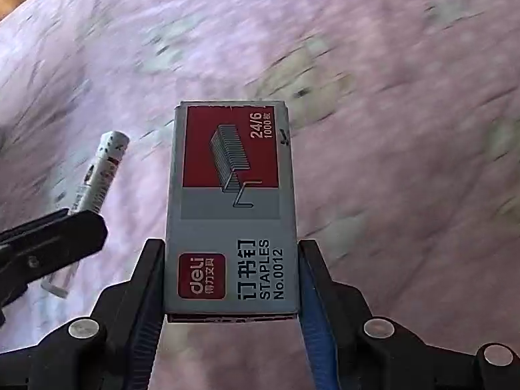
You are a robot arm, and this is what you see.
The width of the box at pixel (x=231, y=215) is 3.6 centimeters.
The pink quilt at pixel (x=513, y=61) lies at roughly 14.6 centimeters from the camera.
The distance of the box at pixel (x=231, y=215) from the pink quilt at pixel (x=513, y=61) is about 14.0 centimeters.
